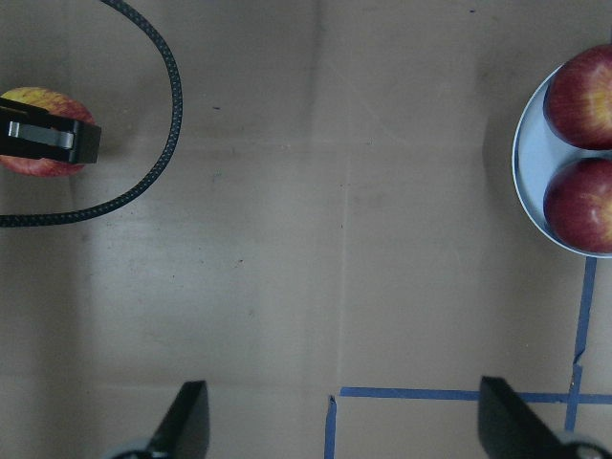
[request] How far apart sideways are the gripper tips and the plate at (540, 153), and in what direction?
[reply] right: 0.192 metres
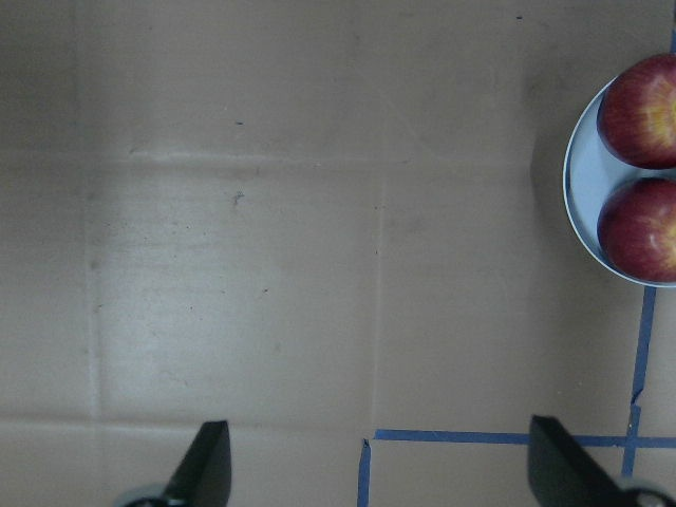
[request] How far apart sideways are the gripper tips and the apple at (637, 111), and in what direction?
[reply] right: 0.188 metres
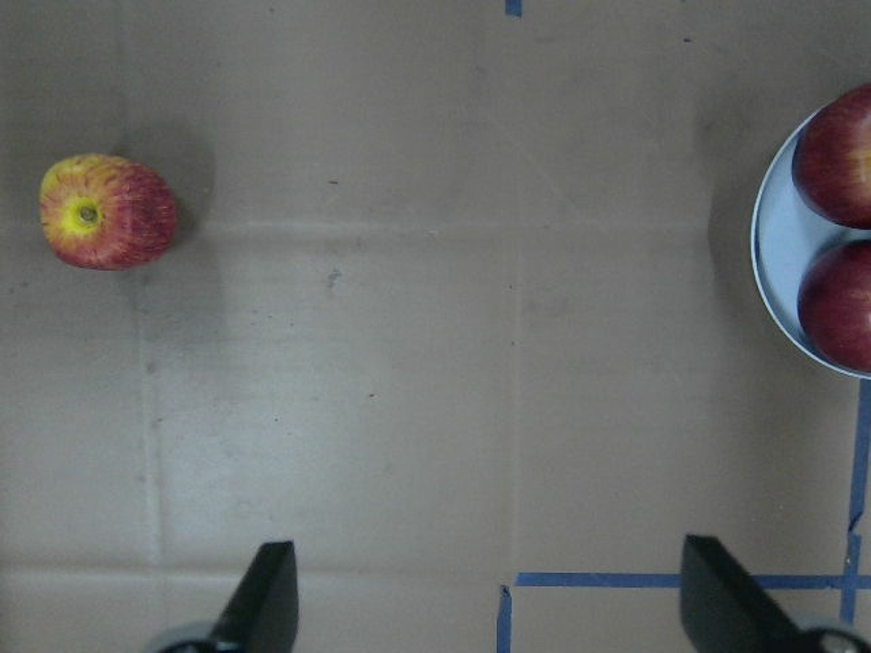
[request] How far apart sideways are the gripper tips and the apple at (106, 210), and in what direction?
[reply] left: 0.197 metres
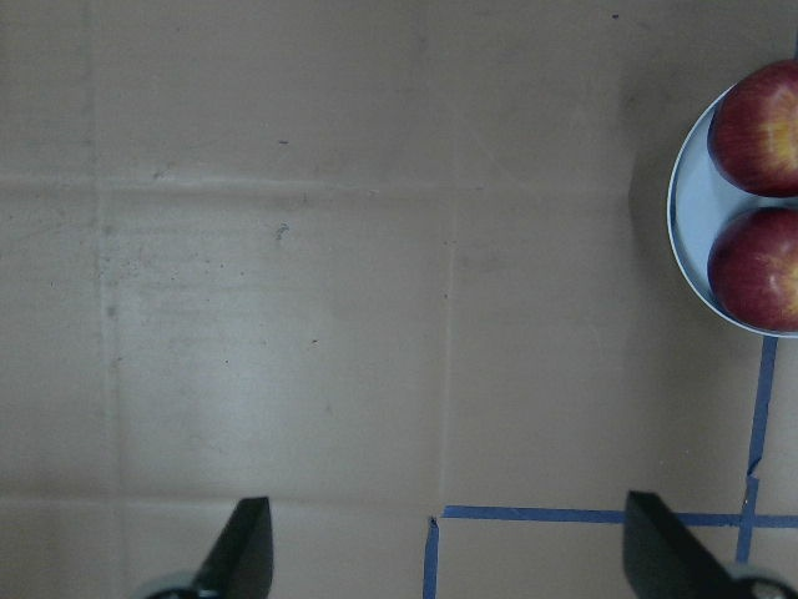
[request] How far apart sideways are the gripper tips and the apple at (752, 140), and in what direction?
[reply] right: 0.189 metres
